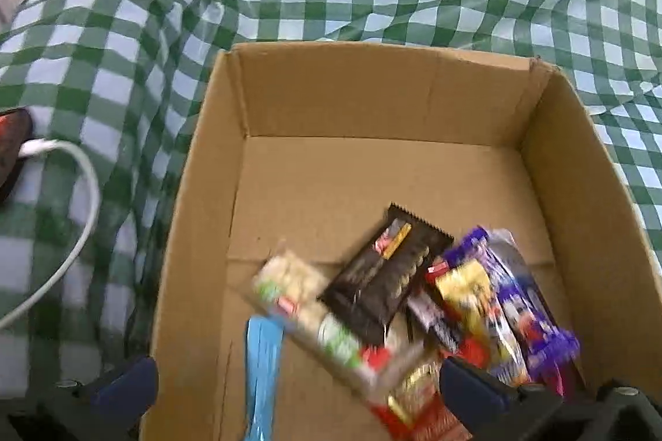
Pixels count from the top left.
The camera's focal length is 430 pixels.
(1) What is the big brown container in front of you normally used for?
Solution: It is normally used for storing or shipping things.
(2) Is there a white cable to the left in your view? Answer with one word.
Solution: Yes
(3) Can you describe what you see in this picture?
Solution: An open cardboard box holding several wrapped snacks and a light blue object sits on a green and white checked cloth, with a white cable to the left.
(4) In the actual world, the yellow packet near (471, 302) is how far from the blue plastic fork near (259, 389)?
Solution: 146 millimetres
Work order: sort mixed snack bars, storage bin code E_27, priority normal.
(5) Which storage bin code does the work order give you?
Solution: Bin code E_27
